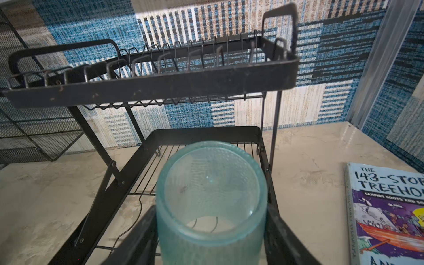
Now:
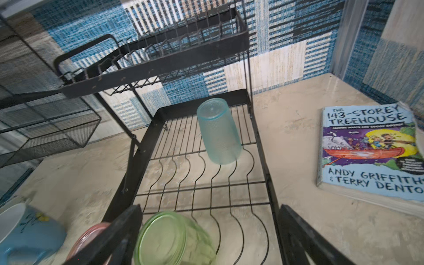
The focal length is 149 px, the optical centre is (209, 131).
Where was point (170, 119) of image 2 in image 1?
[165, 144]
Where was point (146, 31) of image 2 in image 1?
[155, 45]
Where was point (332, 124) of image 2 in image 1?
[363, 187]
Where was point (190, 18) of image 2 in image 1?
[206, 40]
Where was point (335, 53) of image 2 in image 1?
[355, 103]
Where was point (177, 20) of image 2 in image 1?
[191, 40]
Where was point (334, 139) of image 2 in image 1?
[370, 210]
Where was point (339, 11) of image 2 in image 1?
[362, 61]
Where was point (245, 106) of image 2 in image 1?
[254, 145]
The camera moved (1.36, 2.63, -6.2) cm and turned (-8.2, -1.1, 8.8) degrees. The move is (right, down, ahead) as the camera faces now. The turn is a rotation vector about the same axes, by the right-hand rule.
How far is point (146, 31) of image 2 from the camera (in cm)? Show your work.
In image 1: (155, 45)
Lens distortion: small, but non-square pixels can throw off triangulation
Estimated depth ≈ 40.8 cm
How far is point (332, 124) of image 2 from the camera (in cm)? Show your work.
In image 1: (363, 187)
Lens distortion: small
Corrected for the turn = (363, 187) rotated by (8.2, 1.1, -8.8) degrees = (369, 141)
Shift in x = 369 - 332 = 37 px
Pixels from centre = 369 - 209 = 160 px
Depth = (focal length * move right - pixels from centre * move ahead) / shift = (149 * 1.36 - 160 * (-6.2)) / 37 = (202.64 - (-992)) / 37 = 1194.64 / 37 = 32.3 cm
